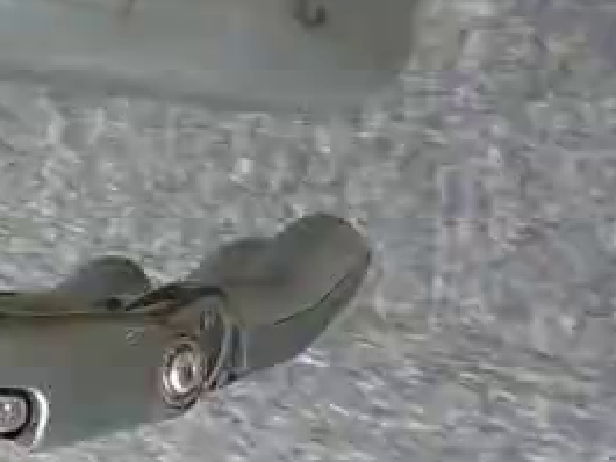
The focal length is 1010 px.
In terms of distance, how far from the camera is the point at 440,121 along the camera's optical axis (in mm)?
593

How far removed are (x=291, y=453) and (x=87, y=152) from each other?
0.803 ft

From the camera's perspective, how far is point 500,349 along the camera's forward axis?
0.606m

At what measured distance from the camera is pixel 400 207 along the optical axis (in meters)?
0.613

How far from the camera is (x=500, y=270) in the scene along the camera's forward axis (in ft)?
1.961

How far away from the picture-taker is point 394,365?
634 millimetres

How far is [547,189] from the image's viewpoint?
578mm

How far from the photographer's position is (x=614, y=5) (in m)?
0.545

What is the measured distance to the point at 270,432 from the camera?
0.679 metres

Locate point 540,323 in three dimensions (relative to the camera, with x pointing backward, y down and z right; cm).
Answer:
(-59.4, 4.9, 12.2)

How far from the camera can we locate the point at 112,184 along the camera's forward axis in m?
0.692

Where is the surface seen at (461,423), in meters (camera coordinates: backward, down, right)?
(-0.625, 0.111, 0.084)

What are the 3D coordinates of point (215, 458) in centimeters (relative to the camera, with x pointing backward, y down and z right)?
(-70.0, 15.5, -6.6)

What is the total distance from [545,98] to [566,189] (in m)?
0.049
